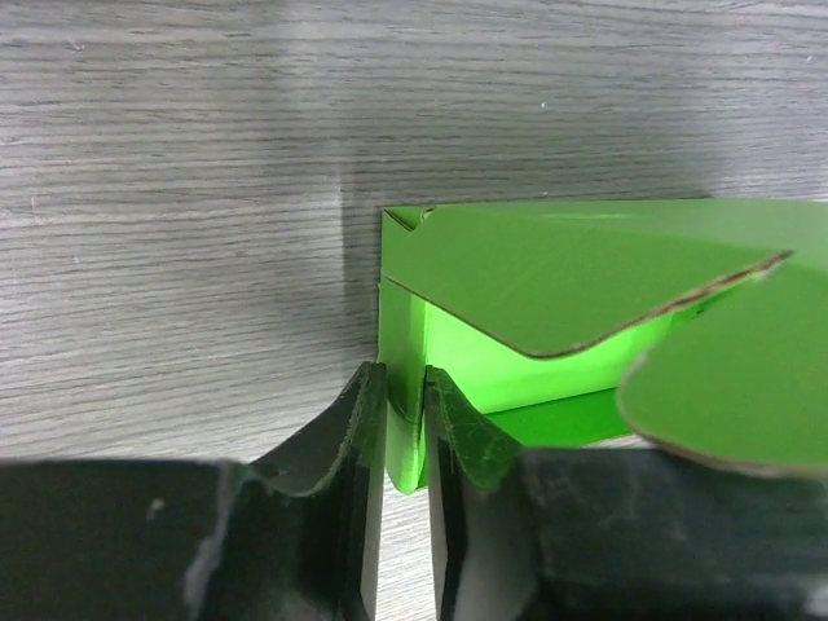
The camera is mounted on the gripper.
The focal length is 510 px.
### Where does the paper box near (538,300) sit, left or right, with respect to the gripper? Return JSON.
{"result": "right"}

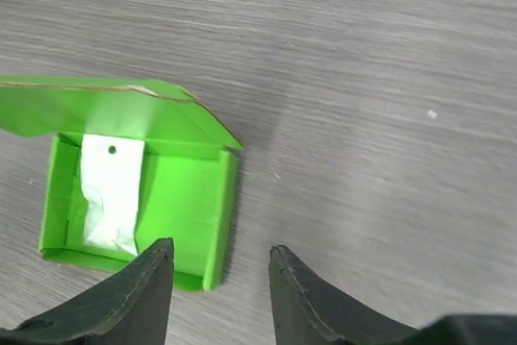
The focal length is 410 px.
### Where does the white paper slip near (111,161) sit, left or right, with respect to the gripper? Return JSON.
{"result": "left"}

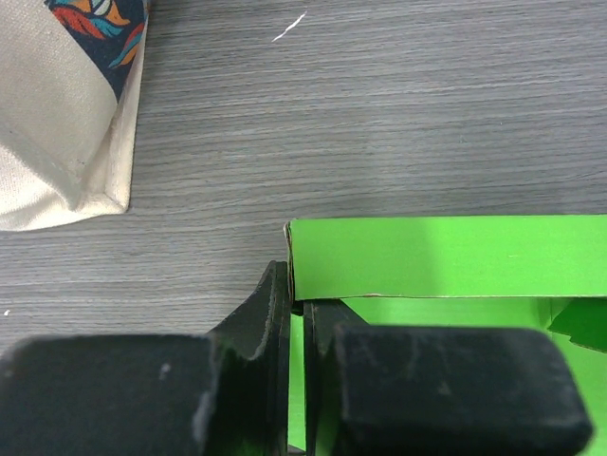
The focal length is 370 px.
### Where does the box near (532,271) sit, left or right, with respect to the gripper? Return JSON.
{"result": "right"}

